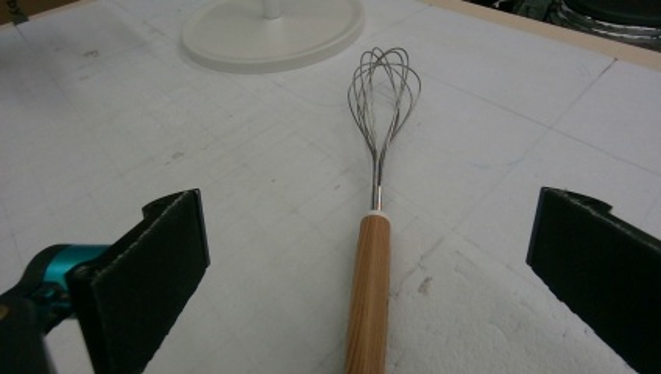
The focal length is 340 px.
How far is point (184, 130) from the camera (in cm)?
27.6
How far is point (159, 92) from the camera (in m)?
0.319
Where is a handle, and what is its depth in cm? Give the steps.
Location: (368, 314)
Endpoints: (352, 292), (387, 294)
Apparent size = √((387 - 352)² + (294 - 292)²) = 35 px
Actual size ≈ 1.6 cm
Distance from the camera = focal length × actual size / apparent size = 340 × 1.6 / 35 = 15.5 cm
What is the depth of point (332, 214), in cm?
20.7
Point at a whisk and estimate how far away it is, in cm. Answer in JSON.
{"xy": [384, 66], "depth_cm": 31.6}
